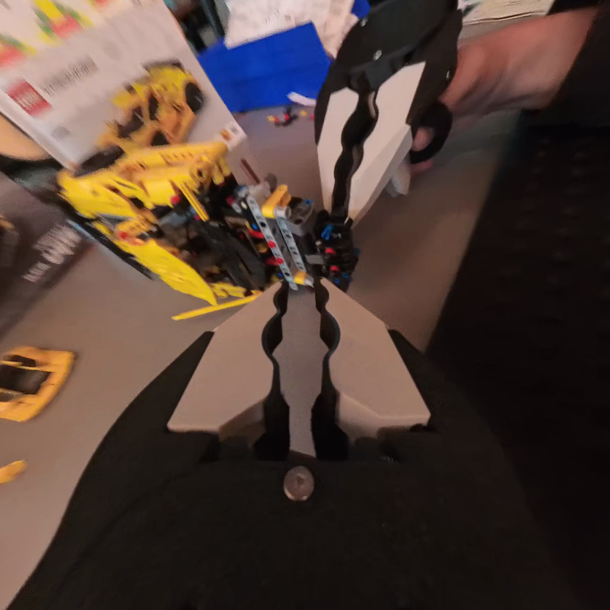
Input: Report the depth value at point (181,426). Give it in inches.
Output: 2.5 inches
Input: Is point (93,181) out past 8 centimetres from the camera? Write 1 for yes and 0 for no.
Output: 1
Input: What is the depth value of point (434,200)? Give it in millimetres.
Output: 245 millimetres
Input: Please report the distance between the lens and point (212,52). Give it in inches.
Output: 18.9 inches
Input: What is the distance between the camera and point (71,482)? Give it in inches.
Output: 7.8 inches
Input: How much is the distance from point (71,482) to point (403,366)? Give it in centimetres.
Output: 26.8 centimetres
